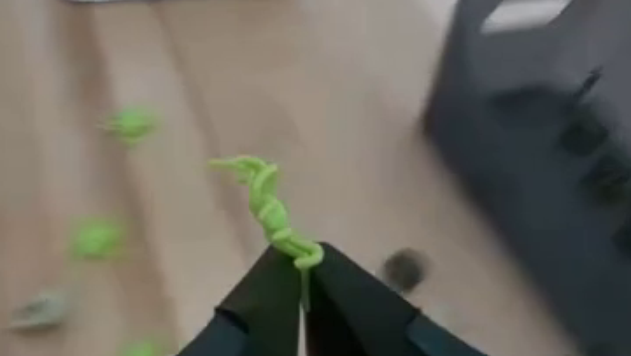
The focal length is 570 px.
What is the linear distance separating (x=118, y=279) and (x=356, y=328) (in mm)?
205

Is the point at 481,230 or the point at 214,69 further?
the point at 214,69

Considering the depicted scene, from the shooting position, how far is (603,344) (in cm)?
26.2

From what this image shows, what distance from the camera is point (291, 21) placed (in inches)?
15.30

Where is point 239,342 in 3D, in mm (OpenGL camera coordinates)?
(-9, -19, -66)

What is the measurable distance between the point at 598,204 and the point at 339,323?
1.002 ft

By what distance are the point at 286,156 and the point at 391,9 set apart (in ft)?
0.552

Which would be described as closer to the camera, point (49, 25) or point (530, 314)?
point (530, 314)

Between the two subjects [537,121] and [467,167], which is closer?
[467,167]

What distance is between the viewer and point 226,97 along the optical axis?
334 mm

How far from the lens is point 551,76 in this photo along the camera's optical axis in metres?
0.389

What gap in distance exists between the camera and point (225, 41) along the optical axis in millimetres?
364

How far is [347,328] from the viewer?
7.3 cm

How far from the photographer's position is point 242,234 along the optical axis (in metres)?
0.280

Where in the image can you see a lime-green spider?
(267, 209)

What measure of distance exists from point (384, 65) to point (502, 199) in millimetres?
129

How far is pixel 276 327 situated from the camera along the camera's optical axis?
0.071m

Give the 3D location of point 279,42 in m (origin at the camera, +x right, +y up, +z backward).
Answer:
(-0.025, 0.089, -0.373)
